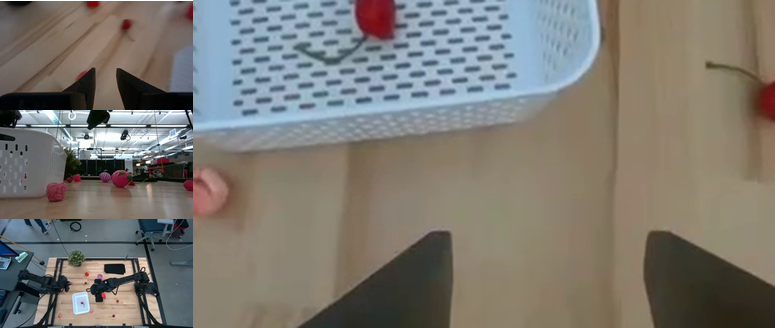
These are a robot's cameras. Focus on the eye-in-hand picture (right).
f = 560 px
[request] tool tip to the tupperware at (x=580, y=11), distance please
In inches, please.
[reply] roughly 5.7 inches
